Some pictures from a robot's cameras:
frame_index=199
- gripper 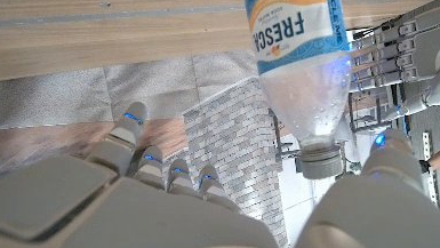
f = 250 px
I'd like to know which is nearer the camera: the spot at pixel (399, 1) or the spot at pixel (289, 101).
The spot at pixel (289, 101).
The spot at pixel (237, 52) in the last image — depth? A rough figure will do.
752 millimeters.
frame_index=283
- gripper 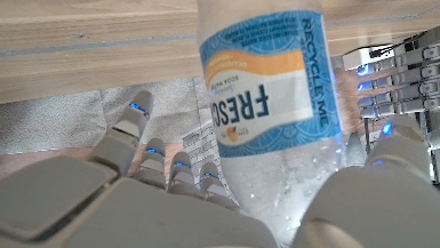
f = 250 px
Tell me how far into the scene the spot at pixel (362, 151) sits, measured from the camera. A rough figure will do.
830 millimeters.
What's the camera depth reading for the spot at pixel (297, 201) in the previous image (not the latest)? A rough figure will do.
841 millimeters.
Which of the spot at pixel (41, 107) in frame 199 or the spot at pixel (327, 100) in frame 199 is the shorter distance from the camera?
The spot at pixel (327, 100) in frame 199.
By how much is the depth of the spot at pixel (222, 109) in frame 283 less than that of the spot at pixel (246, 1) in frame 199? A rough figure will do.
61 millimeters.
